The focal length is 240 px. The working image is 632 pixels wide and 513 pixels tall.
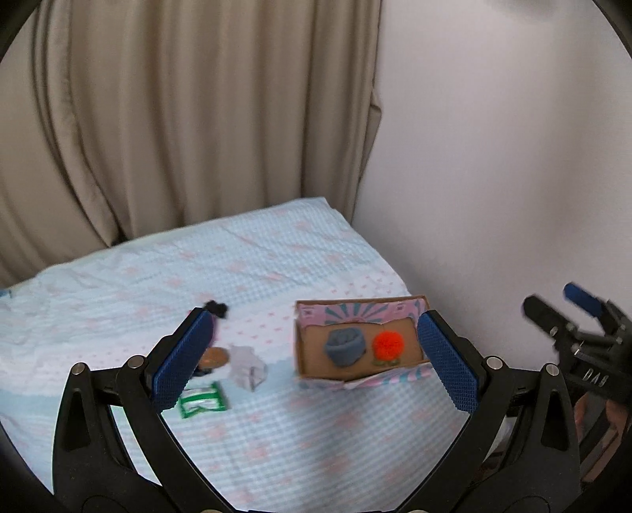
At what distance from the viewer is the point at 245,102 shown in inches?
26.88

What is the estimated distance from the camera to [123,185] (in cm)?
67.8

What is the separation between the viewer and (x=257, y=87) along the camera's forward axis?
668 mm

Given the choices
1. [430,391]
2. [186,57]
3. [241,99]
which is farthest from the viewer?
[241,99]

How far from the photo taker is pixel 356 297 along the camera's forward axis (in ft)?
2.148

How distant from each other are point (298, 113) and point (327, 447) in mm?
976

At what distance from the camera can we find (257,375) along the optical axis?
47.5 cm

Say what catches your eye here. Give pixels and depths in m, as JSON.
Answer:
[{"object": "pale blue checked bedcover", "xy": [276, 433], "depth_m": 0.378}, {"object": "green packet", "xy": [203, 400], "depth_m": 0.381}, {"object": "white crumpled cloth", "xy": [246, 365], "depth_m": 0.490}]

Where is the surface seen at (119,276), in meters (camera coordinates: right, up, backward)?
(-0.635, -0.108, -0.599)

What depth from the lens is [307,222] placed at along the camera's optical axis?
33.90 inches

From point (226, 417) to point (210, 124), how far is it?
0.848 m

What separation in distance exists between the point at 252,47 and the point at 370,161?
0.628m

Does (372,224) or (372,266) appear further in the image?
(372,224)

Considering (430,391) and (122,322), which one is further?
(122,322)

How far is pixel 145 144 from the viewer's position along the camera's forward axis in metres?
0.603

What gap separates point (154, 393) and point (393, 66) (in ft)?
3.103

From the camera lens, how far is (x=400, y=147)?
0.767 metres

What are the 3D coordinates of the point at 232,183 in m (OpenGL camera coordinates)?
(-0.318, 0.228, -0.872)
